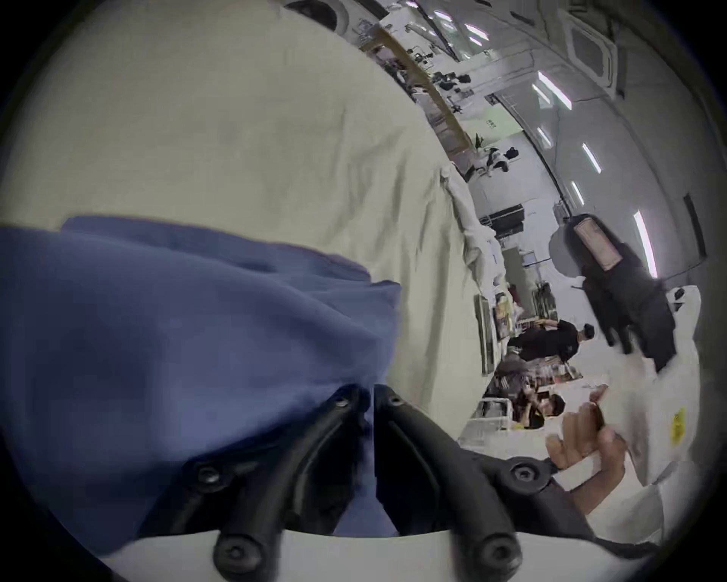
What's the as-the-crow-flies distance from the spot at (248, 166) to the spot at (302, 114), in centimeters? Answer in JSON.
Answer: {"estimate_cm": 9.1}
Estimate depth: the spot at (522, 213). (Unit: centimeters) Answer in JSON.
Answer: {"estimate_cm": 447.5}
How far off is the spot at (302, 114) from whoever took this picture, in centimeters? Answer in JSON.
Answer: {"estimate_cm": 14.3}
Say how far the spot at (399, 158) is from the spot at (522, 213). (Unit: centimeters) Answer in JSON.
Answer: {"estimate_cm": 621.9}
